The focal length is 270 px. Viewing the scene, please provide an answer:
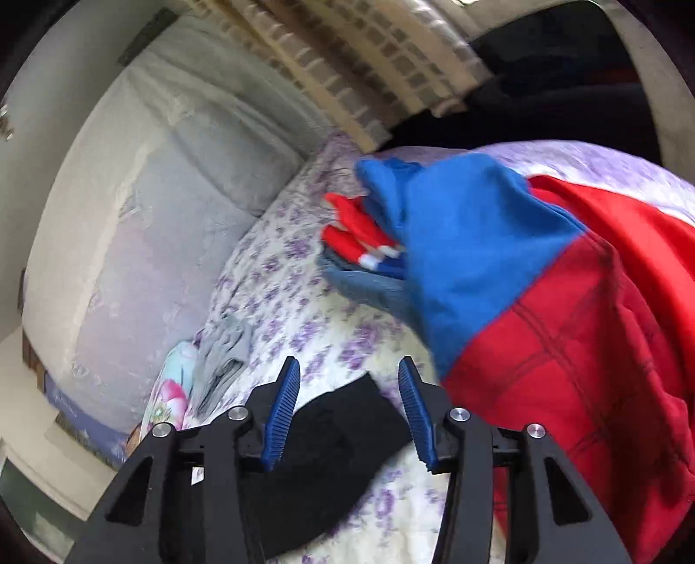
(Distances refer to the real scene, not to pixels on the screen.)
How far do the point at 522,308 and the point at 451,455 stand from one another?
0.09 metres

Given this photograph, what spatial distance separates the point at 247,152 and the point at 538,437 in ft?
3.04

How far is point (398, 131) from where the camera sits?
1.663 ft

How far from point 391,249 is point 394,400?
0.535ft

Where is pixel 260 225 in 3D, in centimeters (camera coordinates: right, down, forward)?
(-28.8, -22.7, 81.3)

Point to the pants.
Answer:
[329,438]

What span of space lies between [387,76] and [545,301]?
21.92 inches

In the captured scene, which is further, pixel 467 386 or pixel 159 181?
pixel 159 181

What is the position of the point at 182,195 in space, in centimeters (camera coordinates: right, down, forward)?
(-56.0, -33.5, 72.5)

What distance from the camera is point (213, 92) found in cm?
63.3

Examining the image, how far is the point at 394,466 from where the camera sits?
0.16 m

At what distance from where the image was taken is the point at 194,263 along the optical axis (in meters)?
0.83

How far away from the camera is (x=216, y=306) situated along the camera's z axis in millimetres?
854

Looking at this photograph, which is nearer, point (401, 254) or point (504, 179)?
point (504, 179)

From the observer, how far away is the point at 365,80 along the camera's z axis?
1.430 ft

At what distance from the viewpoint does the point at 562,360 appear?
90 millimetres

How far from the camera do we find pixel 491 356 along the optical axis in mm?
112
